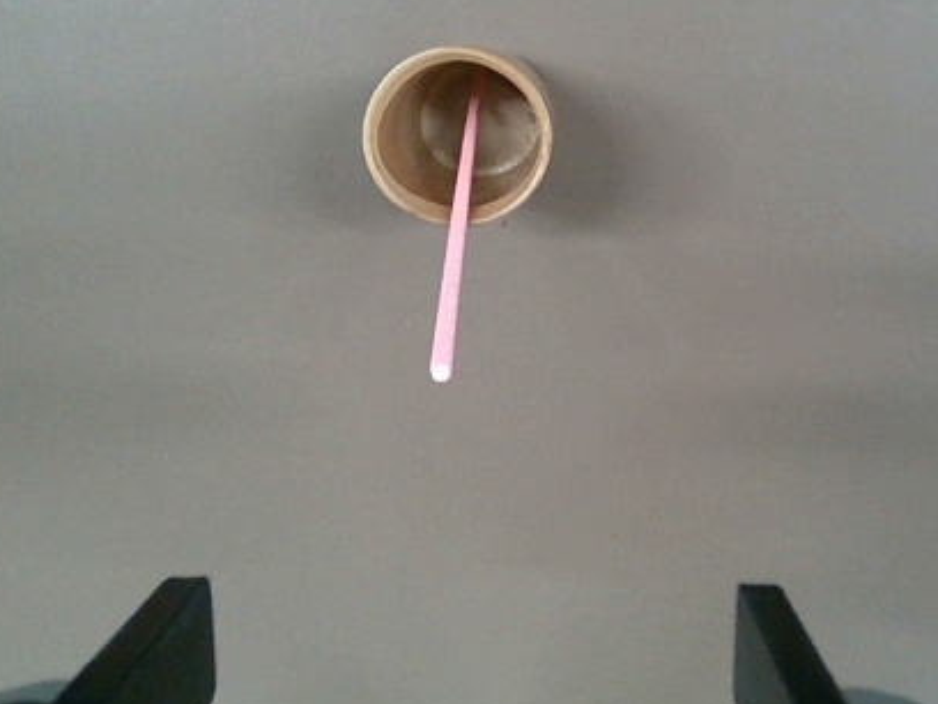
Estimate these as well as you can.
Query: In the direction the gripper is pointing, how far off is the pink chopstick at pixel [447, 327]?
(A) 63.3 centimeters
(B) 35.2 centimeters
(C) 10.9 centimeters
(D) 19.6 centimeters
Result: D
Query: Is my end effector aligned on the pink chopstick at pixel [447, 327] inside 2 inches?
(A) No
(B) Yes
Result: B
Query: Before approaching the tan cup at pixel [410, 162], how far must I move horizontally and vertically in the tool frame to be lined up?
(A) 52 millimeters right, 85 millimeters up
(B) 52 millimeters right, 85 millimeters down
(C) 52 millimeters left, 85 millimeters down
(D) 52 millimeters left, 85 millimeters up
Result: D
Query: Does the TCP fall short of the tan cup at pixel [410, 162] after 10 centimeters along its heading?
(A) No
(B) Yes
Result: B
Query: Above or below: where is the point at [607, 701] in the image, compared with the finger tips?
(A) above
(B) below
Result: B
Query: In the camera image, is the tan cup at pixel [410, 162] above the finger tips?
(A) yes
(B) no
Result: A
